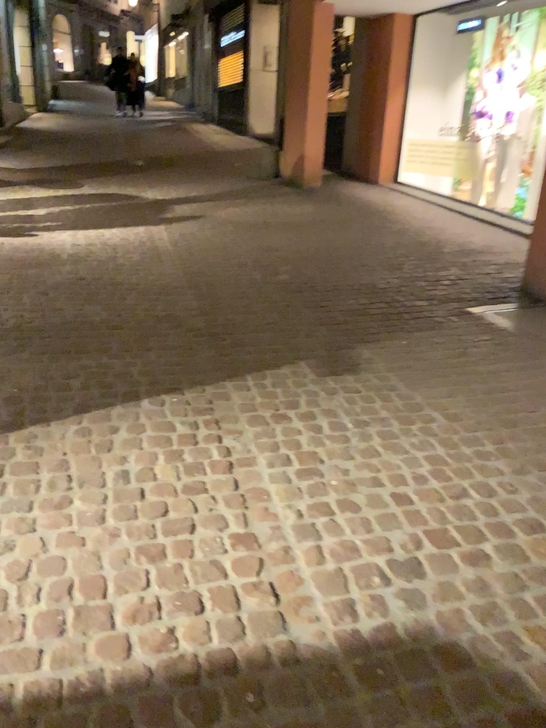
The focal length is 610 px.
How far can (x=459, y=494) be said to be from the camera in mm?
2288

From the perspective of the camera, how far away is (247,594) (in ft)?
5.84

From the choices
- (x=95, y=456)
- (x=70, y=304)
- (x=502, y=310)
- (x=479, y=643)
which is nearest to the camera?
(x=479, y=643)

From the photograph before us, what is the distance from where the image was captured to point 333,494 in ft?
7.36

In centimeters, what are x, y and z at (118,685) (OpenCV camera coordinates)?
(-37, 78, 148)

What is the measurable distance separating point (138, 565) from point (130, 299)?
8.19 ft

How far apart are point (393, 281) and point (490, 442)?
7.76 ft

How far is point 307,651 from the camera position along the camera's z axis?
63.5 inches

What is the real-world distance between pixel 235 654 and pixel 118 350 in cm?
203

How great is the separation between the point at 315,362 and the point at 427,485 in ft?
3.78

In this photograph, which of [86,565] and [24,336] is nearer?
[86,565]

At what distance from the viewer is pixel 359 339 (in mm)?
3651

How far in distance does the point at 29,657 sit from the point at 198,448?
1065mm

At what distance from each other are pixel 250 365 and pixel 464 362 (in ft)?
3.96

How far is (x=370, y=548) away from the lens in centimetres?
199

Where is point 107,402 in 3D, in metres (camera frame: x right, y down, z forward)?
(-0.75, 0.17, 2.76)

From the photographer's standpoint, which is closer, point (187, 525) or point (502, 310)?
point (187, 525)

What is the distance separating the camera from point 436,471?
242 cm

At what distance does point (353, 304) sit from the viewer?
4234 mm

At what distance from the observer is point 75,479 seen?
2221 millimetres

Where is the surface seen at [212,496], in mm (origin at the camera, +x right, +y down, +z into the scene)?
(-215, 476, 2191)

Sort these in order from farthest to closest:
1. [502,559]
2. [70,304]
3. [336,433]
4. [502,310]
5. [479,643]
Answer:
[502,310]
[70,304]
[336,433]
[502,559]
[479,643]
